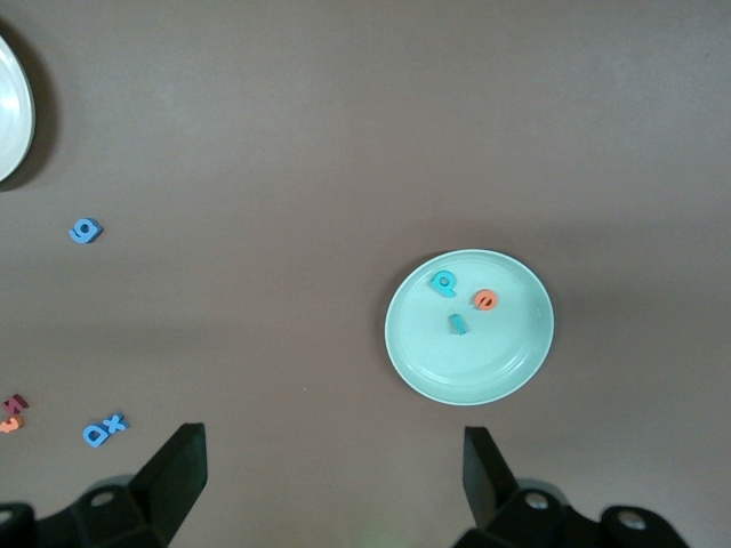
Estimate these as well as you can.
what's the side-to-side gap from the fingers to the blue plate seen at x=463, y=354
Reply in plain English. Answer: Roughly 0.133 m right.
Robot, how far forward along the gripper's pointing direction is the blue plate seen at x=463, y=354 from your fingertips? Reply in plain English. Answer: I'd say 0.379 m.
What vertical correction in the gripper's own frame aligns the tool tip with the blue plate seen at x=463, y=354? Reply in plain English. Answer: It's 0.083 m down in the gripper's frame.
